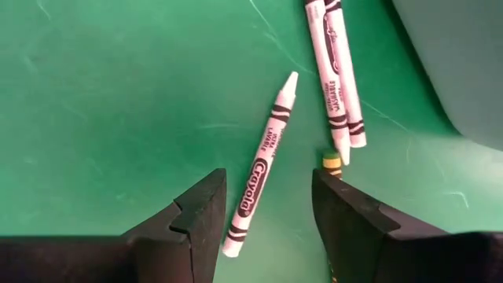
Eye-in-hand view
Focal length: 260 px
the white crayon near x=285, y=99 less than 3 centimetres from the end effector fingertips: No
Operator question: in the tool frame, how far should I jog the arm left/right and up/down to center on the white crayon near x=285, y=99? 0.7 centimetres to the right / 3.2 centimetres up
